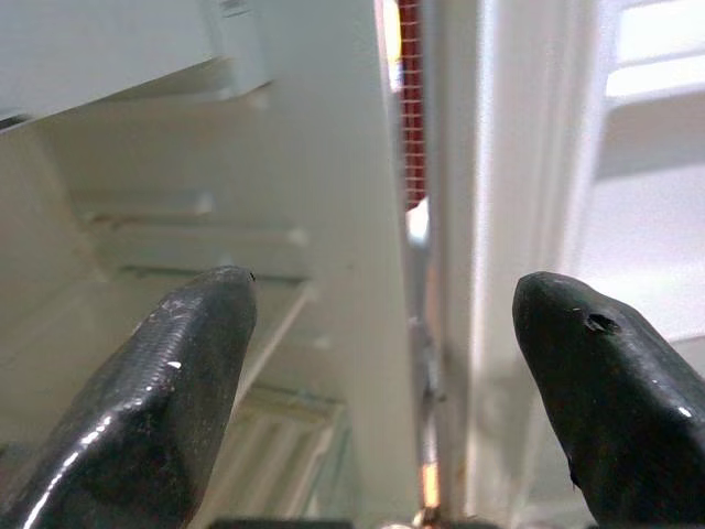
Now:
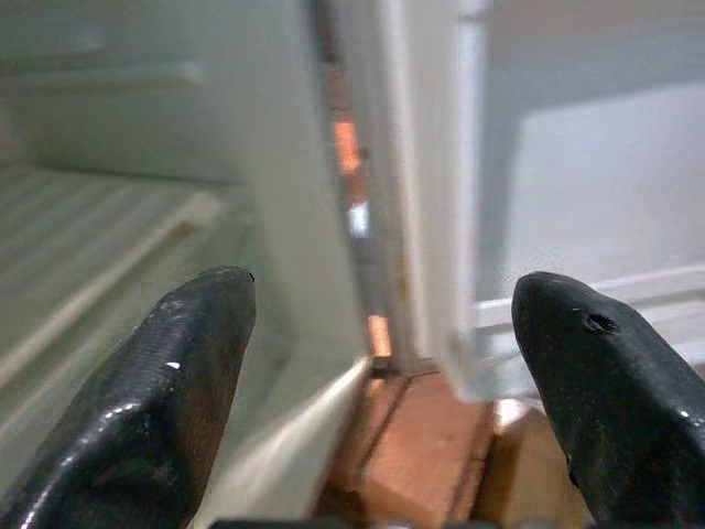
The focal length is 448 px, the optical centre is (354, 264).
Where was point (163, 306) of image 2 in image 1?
on the gripper
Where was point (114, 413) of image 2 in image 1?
on the gripper
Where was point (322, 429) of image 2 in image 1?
out of view
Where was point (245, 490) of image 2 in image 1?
out of view
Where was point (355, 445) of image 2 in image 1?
out of view
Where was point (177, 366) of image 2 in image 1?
on the gripper
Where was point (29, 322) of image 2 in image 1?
out of view
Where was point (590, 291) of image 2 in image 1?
on the gripper
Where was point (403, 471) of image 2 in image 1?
out of view
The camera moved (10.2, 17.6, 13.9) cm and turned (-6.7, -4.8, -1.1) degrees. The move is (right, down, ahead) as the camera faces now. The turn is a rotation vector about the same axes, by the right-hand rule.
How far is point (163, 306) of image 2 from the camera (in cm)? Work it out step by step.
In image 1: it moves with the camera, so can't triangulate
Depth ≈ 7.4 cm
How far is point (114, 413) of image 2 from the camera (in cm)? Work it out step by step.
In image 1: it moves with the camera, so can't triangulate
Depth ≈ 5.6 cm
